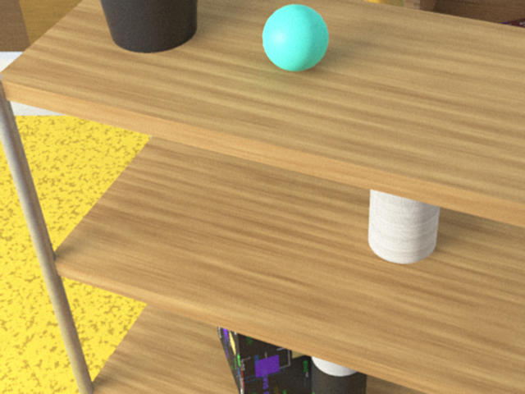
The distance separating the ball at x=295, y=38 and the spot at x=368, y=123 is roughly 6.7 centimeters.
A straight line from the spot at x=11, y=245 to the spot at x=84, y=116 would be 67.5 centimeters long.
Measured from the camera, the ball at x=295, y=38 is 51.6 centimeters away.
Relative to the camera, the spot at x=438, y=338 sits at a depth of 58.9 centimeters.
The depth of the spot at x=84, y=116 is 54.2 centimeters.
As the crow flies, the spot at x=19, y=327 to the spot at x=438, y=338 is 62.9 centimeters.
